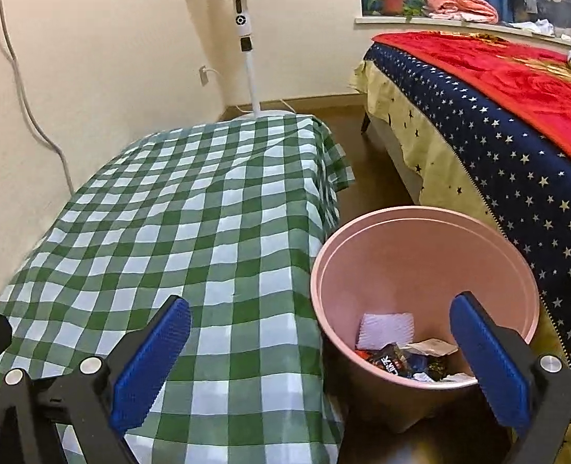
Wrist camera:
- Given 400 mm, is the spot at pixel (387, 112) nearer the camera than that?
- nope
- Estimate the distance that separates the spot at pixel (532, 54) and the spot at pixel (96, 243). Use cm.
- roughly 122.3 cm
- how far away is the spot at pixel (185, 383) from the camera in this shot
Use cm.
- roughly 24.2 cm
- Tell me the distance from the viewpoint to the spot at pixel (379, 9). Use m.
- roughly 1.489 m
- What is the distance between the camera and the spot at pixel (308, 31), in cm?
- roughly 138.9 cm
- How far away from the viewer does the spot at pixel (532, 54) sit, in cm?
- roughly 66.9 cm
